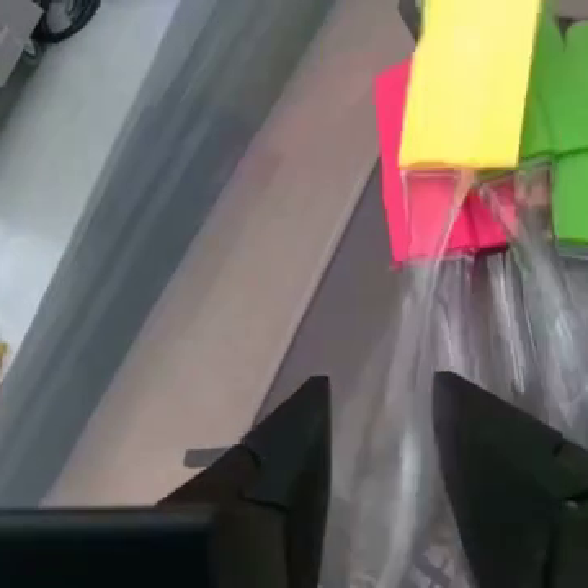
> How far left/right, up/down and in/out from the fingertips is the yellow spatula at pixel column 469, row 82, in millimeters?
21 mm to the right, 61 mm up and 30 mm forward
